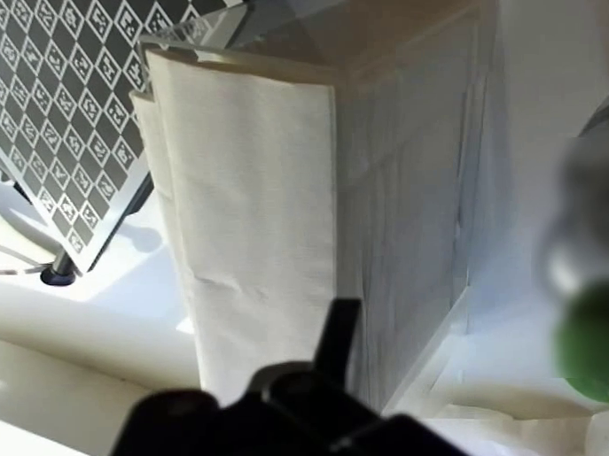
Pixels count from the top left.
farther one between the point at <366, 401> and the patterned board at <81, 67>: patterned board at <81, 67>
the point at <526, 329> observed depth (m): 0.458
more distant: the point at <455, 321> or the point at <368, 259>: point at <455, 321>
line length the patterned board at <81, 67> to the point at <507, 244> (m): 0.304
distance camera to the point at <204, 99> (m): 0.265
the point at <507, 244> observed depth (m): 0.434
